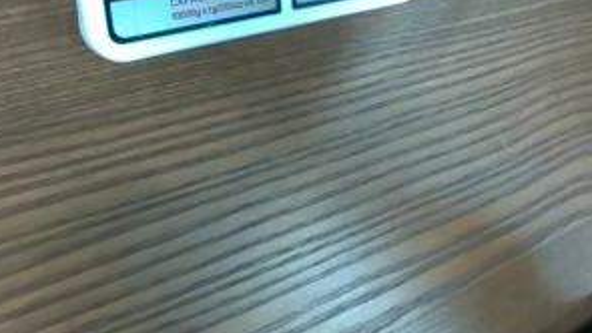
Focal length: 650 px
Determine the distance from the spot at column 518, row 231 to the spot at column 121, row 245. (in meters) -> around 0.246 m
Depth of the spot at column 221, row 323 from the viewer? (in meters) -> around 0.276 m
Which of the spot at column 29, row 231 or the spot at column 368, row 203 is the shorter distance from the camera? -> the spot at column 29, row 231
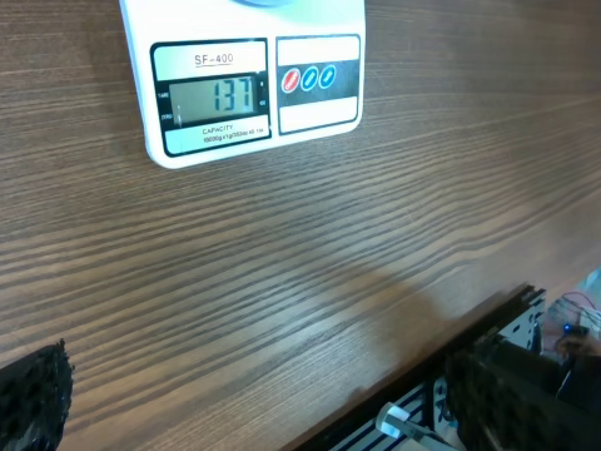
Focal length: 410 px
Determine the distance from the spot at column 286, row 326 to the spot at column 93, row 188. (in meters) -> around 0.167 m
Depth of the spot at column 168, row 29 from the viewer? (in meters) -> around 0.186 m
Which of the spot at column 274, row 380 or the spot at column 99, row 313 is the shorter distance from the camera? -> the spot at column 99, row 313
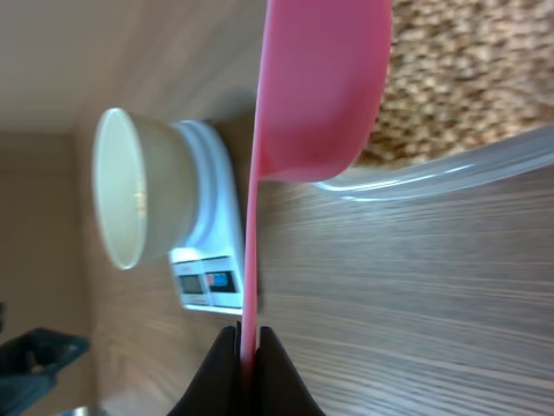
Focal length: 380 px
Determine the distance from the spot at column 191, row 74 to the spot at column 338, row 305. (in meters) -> around 0.326 m
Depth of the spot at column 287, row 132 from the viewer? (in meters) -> around 0.120 m
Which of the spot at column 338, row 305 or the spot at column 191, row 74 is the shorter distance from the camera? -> the spot at column 338, row 305
